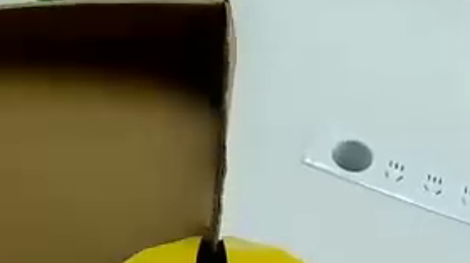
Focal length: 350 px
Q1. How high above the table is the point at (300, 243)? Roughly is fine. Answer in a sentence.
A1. It's 0 cm up.

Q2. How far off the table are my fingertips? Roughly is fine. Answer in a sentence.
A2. The tips are 13 cm up.

